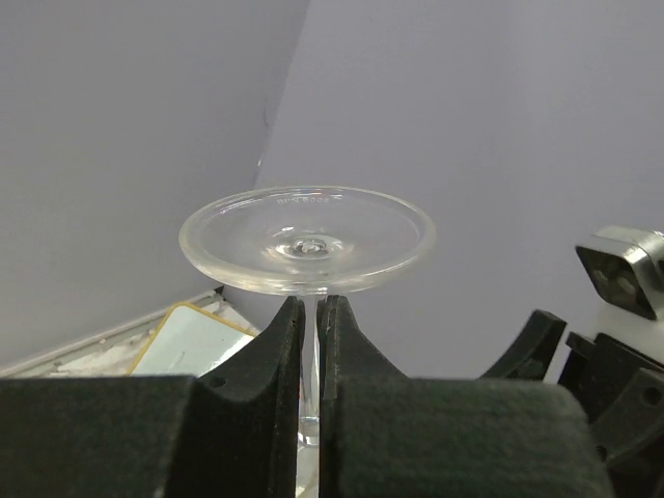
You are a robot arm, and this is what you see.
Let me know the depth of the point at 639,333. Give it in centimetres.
20.8 centimeters
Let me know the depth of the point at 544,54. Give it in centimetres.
53.1 centimeters
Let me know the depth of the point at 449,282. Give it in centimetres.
68.1 centimeters
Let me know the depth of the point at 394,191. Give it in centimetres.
69.3 centimeters
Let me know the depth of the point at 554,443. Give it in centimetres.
3.1 centimeters
